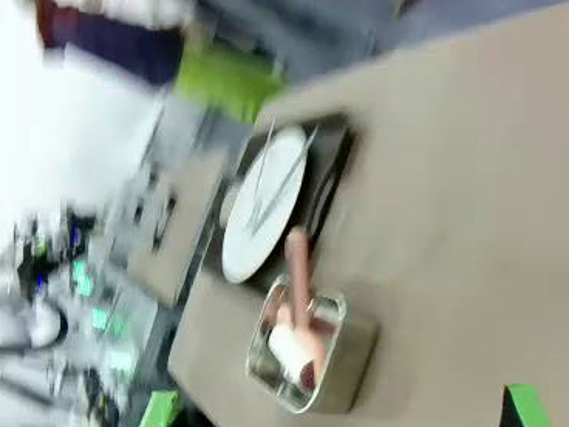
I want to know how far the plate @ x=260, y=201 is from pixel x=118, y=153. Tell me briefly.
It's about 9.5ft.
camera to pixel x=503, y=347 longer than camera to the plate @ x=260, y=201?
no
i need the depth for pixel x=173, y=203
Tell me briefly.
Roughly 7.8ft from the viewpoint.
How far does pixel x=373, y=31 lie from the point of view of this shot? Tell me briefly.
9.5ft, roughly.
How far is pixel x=390, y=240 from where the picture was taken? Tell me briefly.
Maybe 2.0ft.
Tell which is farther away: pixel x=520, y=160 or pixel x=118, y=153. Tell me briefly.
I'd go with pixel x=118, y=153.
What is the direct line distance between pixel x=520, y=160 and pixel x=173, y=203? Tell me briefly.
About 6.6ft.
Depth to pixel x=17, y=161, please. Tell me briefly.
Depth: 11.0ft.
